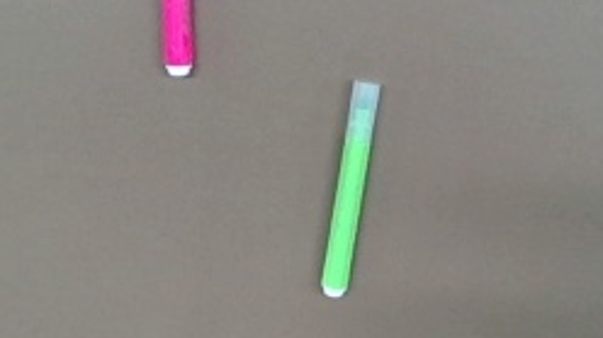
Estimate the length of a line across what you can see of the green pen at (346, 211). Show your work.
Physical span ≈ 13.3 cm
Edge pixels: (333, 296), (367, 82)
Span in pixels = √((367 − 333)² + (296 − 82)²) = 217 px
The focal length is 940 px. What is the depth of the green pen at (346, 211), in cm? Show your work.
Depth = focal length × physical span ÷ span in pixels = 940 × 13.3 ÷ 217 = 57.6 cm
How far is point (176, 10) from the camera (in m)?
0.546
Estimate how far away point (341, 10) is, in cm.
55.0
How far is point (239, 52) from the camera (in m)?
0.555
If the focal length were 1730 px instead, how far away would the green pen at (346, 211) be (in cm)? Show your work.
Depth = focal length × physical span ÷ span in pixels = 1730 × 13.3 ÷ 217 = 106.0 cm
